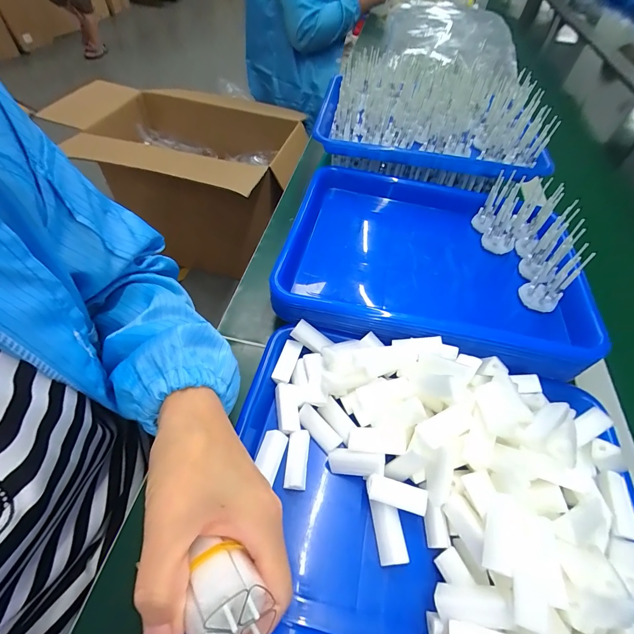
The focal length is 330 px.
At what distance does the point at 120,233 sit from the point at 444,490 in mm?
331

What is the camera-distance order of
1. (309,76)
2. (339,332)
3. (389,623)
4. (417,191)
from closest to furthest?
(389,623) → (339,332) → (417,191) → (309,76)

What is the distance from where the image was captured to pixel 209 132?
4.259 ft

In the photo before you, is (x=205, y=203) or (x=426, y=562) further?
(x=205, y=203)

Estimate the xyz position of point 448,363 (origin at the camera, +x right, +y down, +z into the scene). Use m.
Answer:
(0.111, 0.039, 0.281)

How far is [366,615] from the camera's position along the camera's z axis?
23.2cm

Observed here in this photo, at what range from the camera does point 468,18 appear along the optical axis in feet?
2.530

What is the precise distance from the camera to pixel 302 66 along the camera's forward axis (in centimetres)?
123.2

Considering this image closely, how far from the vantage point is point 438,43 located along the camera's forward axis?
747mm

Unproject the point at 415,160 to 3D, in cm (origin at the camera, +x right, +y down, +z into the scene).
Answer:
(13.4, -21.4, 45.5)

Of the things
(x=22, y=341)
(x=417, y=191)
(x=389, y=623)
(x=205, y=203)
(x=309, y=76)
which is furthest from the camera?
(x=309, y=76)

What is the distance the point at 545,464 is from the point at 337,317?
20.3cm

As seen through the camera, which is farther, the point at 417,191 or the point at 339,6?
the point at 339,6

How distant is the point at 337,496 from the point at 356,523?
0.024m

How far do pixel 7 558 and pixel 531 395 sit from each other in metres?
0.386

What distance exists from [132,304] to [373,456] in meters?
0.233

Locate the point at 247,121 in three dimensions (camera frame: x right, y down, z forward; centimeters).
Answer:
(-26.9, -75.5, 128.2)

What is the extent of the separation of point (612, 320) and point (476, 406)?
6.899 ft

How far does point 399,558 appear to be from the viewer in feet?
0.818

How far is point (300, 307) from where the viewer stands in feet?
1.100

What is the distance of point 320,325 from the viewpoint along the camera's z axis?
1.142ft

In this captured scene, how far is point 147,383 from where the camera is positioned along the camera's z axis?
0.217 m

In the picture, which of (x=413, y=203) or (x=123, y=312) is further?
(x=413, y=203)
